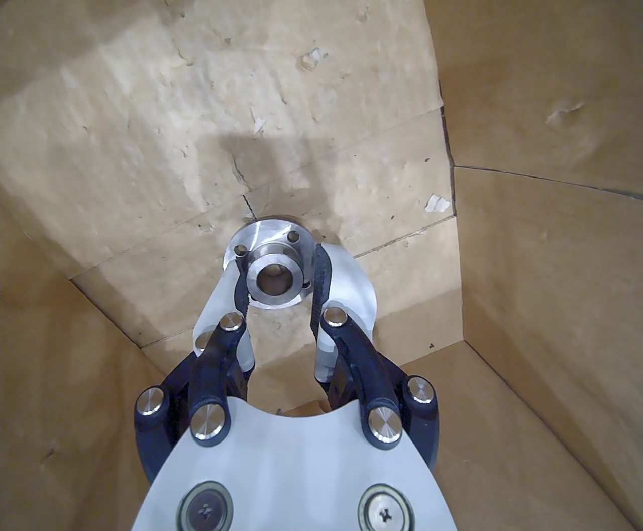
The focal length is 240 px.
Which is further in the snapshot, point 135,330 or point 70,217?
point 135,330

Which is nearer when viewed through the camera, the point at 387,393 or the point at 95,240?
the point at 387,393

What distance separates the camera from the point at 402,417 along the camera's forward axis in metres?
0.07

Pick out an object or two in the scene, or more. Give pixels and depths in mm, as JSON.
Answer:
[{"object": "metal flange", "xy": [273, 269], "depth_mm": 126}]

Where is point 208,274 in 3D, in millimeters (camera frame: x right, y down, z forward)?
(-55, 7, 141)

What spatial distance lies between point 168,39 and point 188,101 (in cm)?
2.3

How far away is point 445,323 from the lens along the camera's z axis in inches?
7.25

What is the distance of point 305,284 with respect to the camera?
0.439 ft

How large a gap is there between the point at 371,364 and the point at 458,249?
0.12 m

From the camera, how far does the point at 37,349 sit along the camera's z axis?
0.344 feet

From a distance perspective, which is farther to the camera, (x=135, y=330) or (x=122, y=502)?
(x=135, y=330)

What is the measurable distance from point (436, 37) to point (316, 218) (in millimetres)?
101

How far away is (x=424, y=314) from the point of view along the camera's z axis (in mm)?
176

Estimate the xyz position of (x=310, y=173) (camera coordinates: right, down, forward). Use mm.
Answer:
(4, -45, 122)

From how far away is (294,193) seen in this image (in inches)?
4.97

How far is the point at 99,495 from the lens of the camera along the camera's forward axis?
0.10 meters

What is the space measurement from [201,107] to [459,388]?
233mm

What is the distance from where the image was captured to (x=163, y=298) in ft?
0.48
